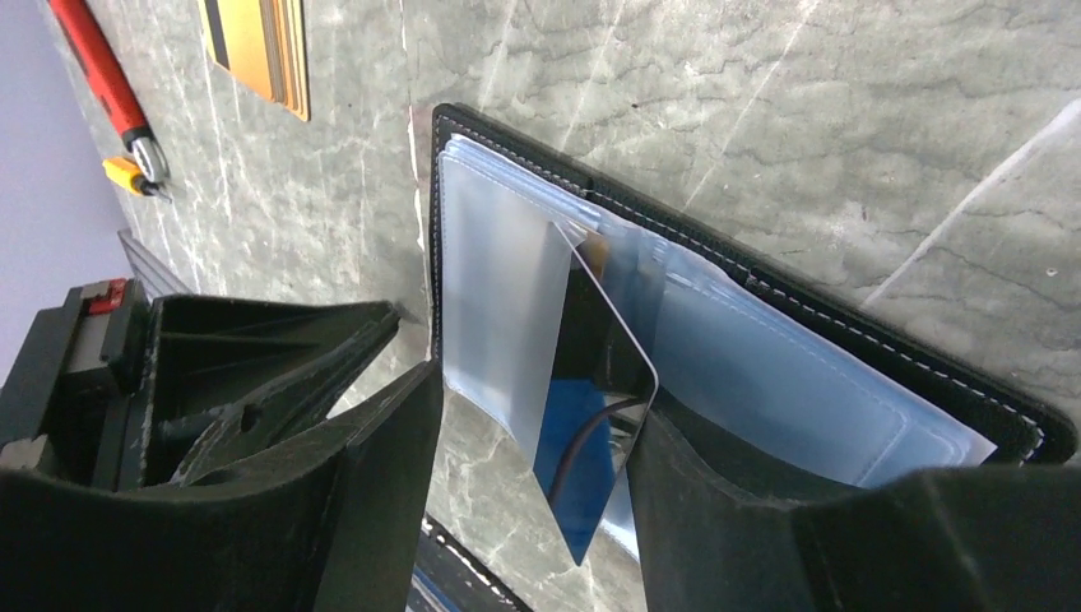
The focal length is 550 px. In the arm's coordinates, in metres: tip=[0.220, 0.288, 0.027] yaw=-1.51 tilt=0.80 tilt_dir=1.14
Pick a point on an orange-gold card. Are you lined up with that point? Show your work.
Orange-gold card: at (253, 28)
Where the gripper would land if it went straight down: (562, 351)
Error right in the image ≈ -0.154 m
Error up in the image ≈ 0.077 m
Image right, in the arm's axes = (cos(yaw), sin(yaw)) = (cos(-1.51), sin(-1.51)) = (0.061, -0.998)
Image up, in the arm's axes = (-sin(yaw), cos(yaw)) = (0.998, 0.061)
Move = error right × image right + error up × image up = -0.154 × (0.061, -0.998) + 0.077 × (0.998, 0.061) = (0.067, 0.158) m
Goal = tip + move = (0.220, 0.288) + (0.067, 0.158) = (0.287, 0.446) m
Length of the move = √(0.067² + 0.158²) = 0.172 m
Lined up (within 0.02 m)? 0.172 ≥ 0.02, so no
